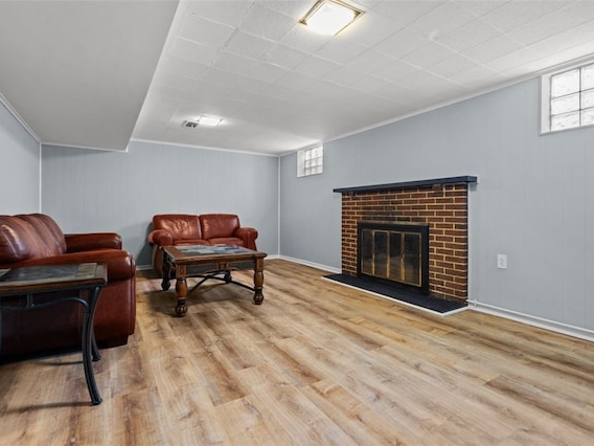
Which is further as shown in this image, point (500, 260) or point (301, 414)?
point (500, 260)

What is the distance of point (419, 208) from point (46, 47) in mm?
3466

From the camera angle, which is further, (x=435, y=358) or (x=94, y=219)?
(x=94, y=219)

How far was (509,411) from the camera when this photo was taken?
4.96 feet

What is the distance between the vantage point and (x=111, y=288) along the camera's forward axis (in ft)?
6.92

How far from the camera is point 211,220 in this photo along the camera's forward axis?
5.59 metres

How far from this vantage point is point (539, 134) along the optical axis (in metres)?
2.71

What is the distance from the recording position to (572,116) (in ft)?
8.40

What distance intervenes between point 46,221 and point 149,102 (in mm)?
1583

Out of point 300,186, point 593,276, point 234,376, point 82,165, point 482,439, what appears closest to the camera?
point 482,439

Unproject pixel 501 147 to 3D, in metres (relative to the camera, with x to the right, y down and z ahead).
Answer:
(1.91, -0.71, 2.97)

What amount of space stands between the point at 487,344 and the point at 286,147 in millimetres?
4444

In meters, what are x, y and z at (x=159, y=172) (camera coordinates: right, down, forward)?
(-2.35, -0.87, 5.44)

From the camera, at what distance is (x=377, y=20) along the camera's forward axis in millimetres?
1989

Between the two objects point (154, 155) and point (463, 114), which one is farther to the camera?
point (154, 155)

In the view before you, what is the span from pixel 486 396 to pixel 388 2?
2.20 meters

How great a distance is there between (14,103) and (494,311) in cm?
477

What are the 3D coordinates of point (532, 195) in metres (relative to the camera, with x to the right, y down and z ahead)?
(2.05, -0.24, 2.77)

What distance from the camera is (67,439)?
4.27 feet

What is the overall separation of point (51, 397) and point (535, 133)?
384 centimetres

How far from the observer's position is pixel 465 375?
6.08 feet

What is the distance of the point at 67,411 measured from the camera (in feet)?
4.87

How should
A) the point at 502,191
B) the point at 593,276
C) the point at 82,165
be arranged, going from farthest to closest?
the point at 82,165 → the point at 502,191 → the point at 593,276
